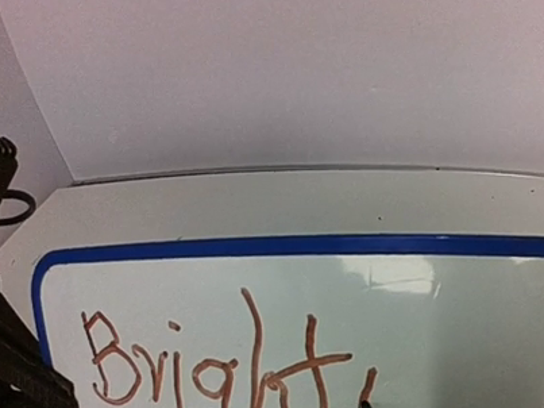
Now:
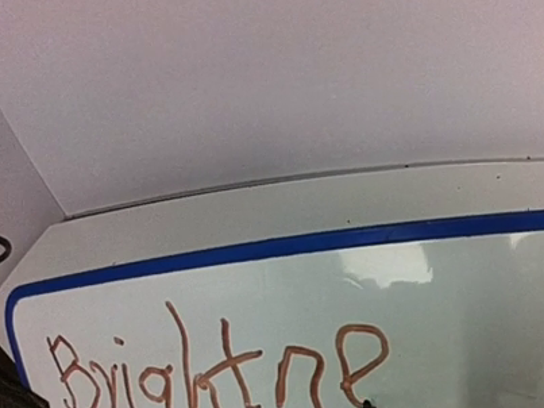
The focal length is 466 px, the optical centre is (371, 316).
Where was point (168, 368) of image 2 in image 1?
[232, 362]
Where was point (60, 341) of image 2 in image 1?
[98, 318]
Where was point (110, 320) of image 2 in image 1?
[166, 302]
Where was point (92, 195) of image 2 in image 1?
[104, 162]
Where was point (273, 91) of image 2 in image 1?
[311, 76]
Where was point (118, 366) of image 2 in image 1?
[168, 354]
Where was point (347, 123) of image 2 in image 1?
[383, 119]
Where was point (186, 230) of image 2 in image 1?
[205, 208]
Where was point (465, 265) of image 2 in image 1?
out of view
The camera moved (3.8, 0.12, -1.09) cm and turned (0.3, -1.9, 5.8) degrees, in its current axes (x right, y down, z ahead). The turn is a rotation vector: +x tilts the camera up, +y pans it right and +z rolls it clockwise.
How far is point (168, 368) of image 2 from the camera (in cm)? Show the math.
In image 1: (232, 362)
Lens distortion: too large to triangulate
Estimated depth ≈ 17.0 cm
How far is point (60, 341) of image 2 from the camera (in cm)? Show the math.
In image 1: (98, 318)
Lens distortion: too large to triangulate
Estimated depth ≈ 18.1 cm
